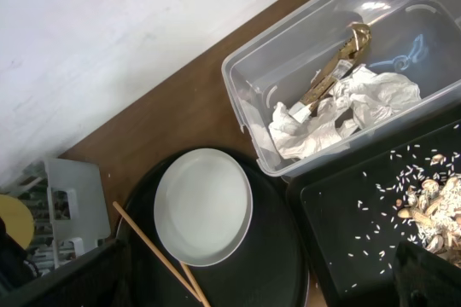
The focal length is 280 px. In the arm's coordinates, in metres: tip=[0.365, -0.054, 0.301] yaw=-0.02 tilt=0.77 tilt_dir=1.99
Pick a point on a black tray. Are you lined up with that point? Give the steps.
Black tray: pixel (326, 191)
Where the gripper would land, going straight down: (347, 232)
Offset right in the picture: about -0.024 m
Offset up in the picture: about 0.055 m
Picture right, in the arm's axes = (cos(yaw), sin(yaw)) = (cos(-0.02), sin(-0.02)) = (1.000, -0.020)
Picture up, in the arm's axes = (-sin(yaw), cos(yaw)) = (0.020, 1.000)
Move = offset right * picture right + offset up * picture up = -0.024 * (1.000, -0.020) + 0.055 * (0.020, 1.000) = (-0.023, 0.055) m
Goal = tip + move = (0.365, -0.054) + (-0.023, 0.055) = (0.342, 0.001) m
Distance to move = sqrt((-0.023)^2 + 0.055^2) = 0.060 m
Lined up (within 0.02 m)? 0.060 >= 0.02, so no
